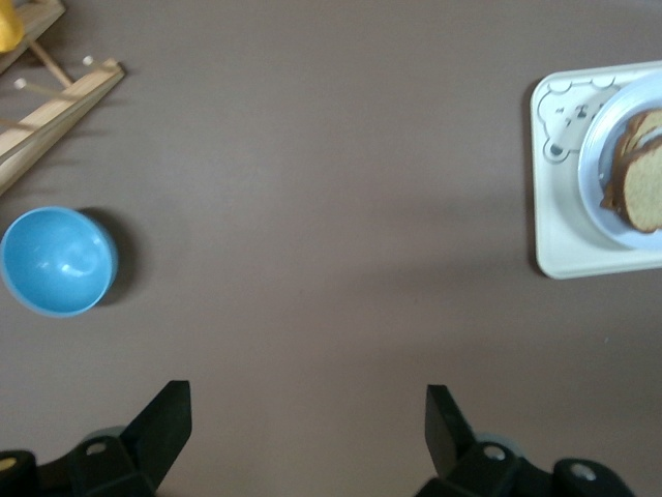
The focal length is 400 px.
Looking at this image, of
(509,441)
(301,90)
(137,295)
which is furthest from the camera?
(509,441)

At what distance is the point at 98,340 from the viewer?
1.823 feet

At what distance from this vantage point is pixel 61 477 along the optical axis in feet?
0.327

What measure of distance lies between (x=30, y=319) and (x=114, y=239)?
0.167m

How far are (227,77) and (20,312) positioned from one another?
428mm

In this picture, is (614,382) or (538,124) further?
(614,382)

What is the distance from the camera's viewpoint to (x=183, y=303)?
1.806 feet

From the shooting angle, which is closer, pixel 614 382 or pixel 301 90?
pixel 301 90

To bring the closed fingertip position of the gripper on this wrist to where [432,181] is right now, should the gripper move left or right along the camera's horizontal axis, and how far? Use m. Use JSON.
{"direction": "right", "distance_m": 0.142}

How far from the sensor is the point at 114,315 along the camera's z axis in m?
0.551

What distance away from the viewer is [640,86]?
50.0 centimetres

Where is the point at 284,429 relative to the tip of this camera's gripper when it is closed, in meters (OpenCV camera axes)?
(-0.061, 0.192, 0.412)

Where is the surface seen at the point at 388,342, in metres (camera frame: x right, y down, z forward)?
(0.076, 0.125, 0.562)

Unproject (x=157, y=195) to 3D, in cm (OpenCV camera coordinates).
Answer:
(-23.4, -7.7, 53.0)

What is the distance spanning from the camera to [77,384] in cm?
56.4

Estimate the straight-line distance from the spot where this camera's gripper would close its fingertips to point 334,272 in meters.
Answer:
0.385

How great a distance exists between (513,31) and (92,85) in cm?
53.4

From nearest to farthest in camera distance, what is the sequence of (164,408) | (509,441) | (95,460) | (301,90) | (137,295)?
(95,460) → (164,408) → (301,90) → (137,295) → (509,441)

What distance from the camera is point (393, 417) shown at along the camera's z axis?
0.577m

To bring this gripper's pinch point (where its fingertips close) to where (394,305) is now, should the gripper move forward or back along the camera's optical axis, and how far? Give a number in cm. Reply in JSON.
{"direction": "forward", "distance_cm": 39.1}

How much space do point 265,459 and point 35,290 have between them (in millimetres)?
387

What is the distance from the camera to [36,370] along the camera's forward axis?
1.839ft

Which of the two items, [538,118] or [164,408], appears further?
[538,118]

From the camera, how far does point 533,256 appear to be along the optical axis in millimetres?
549

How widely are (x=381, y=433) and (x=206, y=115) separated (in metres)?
0.502

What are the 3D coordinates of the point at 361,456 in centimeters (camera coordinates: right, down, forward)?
(4.0, 29.7, 58.4)

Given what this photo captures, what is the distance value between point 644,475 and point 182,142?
81.6cm
